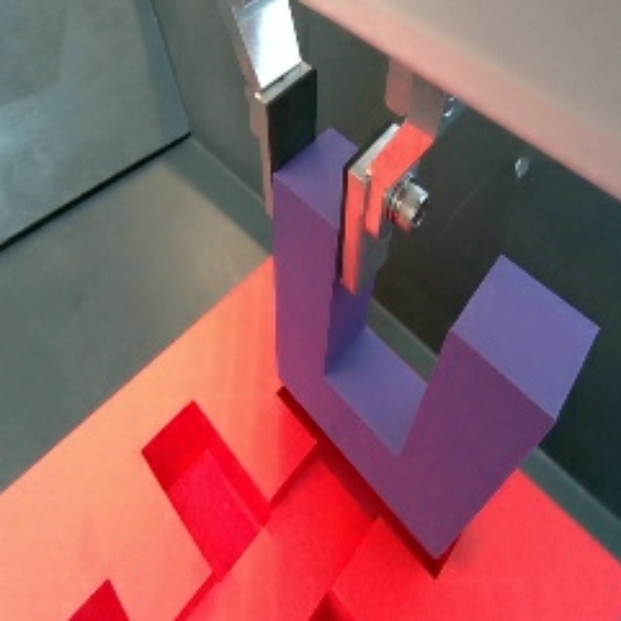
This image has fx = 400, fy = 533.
| closer to camera (pixel <269, 529> vs pixel <405, 19>) | pixel <405, 19> |
| more distant of pixel <447, 176> / pixel <122, 506> | pixel <447, 176> |
| closer to viewer pixel <145, 485> vs pixel <506, 472> | pixel <506, 472> |
| distance from camera to pixel <222, 475> | 25 cm |
| point-to-point distance pixel <269, 529>–pixel <222, 475> | 6 cm |
| Distance (pixel <122, 506>, pixel <447, 176>) | 24 cm |
